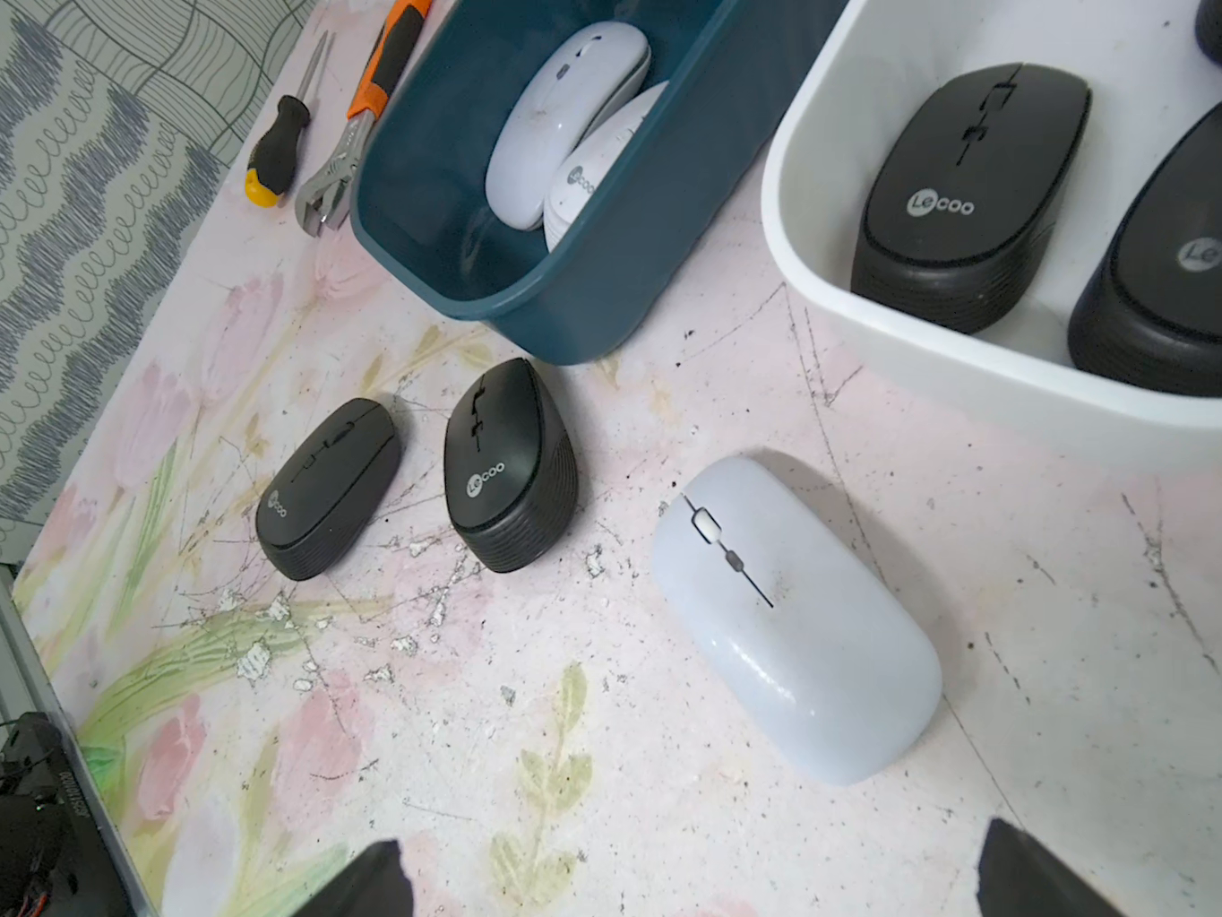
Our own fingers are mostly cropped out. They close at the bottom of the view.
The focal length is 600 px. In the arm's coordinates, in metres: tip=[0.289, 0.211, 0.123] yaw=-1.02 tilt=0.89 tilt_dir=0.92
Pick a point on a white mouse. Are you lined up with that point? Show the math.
White mouse: at (809, 640)
Going straight down, the gripper lands at: (832, 815)
Gap right in the image: about 0.002 m
Gap up in the image: about 0.047 m
Image right, in the arm's axes = (cos(yaw), sin(yaw)) = (cos(-1.02), sin(-1.02)) = (0.523, -0.852)
Image up, in the arm's axes = (-sin(yaw), cos(yaw)) = (0.852, 0.523)
Move = gap right * image right + gap up * image up = 0.002 * (0.523, -0.852) + 0.047 * (0.852, 0.523) = (0.041, 0.023) m
New position = tip + move = (0.289, 0.211) + (0.041, 0.023) = (0.330, 0.234) m
Length of the move = sqrt(0.041^2 + 0.023^2) = 0.047 m
Lined up (within 0.02 m)? 0.047 >= 0.02, so no
